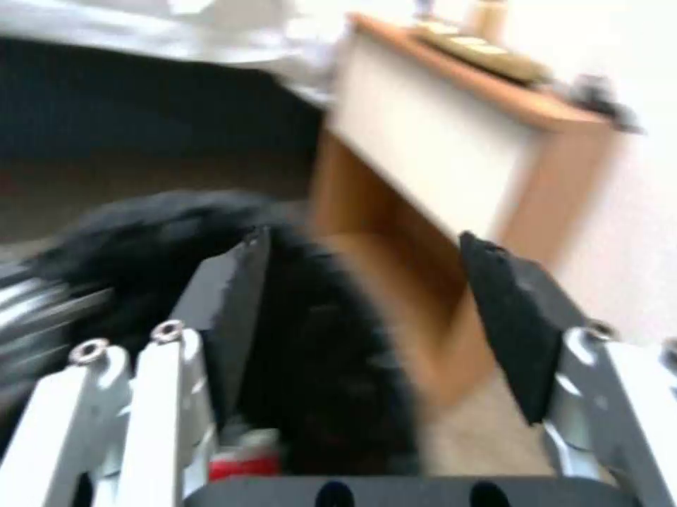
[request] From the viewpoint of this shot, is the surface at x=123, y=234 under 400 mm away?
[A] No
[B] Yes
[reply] B
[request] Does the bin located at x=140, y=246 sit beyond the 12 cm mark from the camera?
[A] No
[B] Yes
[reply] B
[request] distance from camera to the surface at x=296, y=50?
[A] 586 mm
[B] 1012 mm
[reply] A
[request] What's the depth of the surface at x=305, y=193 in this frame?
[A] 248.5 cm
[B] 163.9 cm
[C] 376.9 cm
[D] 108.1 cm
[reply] D
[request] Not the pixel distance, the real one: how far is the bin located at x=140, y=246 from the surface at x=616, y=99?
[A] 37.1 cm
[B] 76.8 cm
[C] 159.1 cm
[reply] B
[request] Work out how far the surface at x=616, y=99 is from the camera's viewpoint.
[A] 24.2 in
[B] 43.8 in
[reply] A
